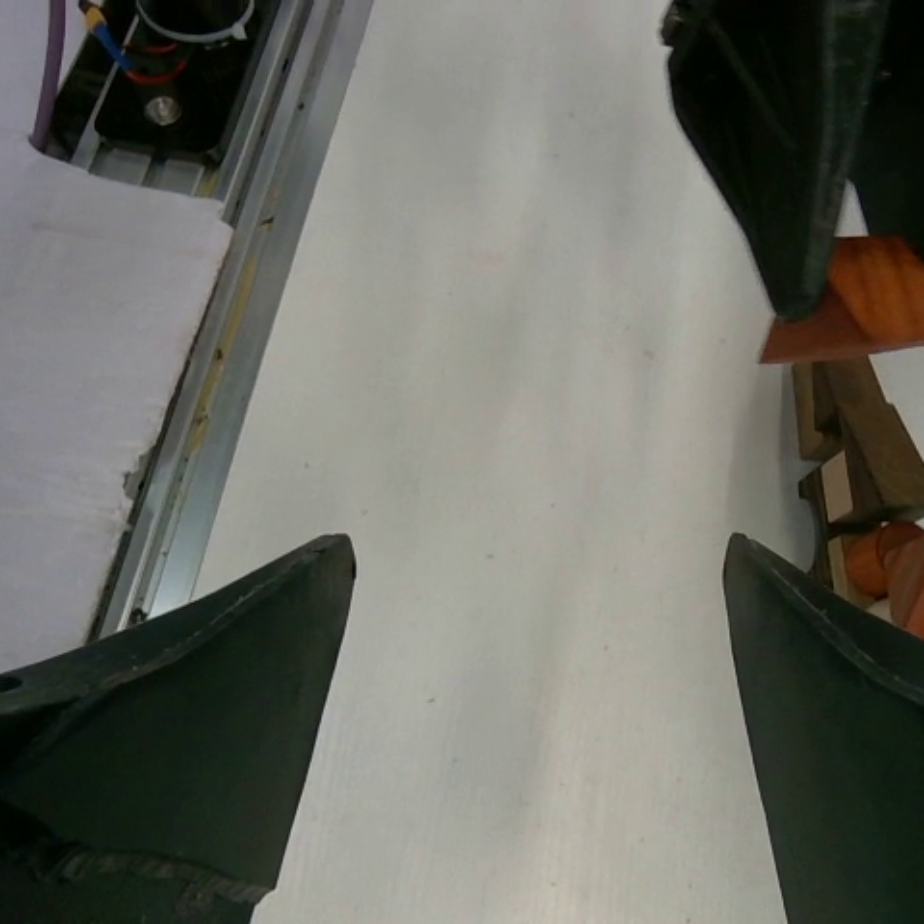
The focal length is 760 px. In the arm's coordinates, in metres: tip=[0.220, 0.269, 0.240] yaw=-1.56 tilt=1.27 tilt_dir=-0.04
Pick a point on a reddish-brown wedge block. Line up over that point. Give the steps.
Reddish-brown wedge block: at (886, 303)
Going straight down, the gripper lands at: (479, 680)
Gap right in the picture ≈ 0.081 m
Gap up in the picture ≈ 0.064 m
Picture right, in the arm's axes = (cos(yaw), sin(yaw)) = (cos(-1.56), sin(-1.56)) = (0.011, -1.000)
Picture up, in the arm's axes = (-sin(yaw), cos(yaw)) = (1.000, 0.011)
Move = gap right × picture right + gap up × picture up = 0.081 × (0.011, -1.000) + 0.064 × (1.000, 0.011) = (0.065, -0.080) m
Target = tip + move = (0.220, 0.269) + (0.065, -0.080) = (0.285, 0.189) m
Distance to move = √(0.065² + (-0.080)²) = 0.103 m
Lined up already (within 0.02 m)? 0.103 ≥ 0.02, so no
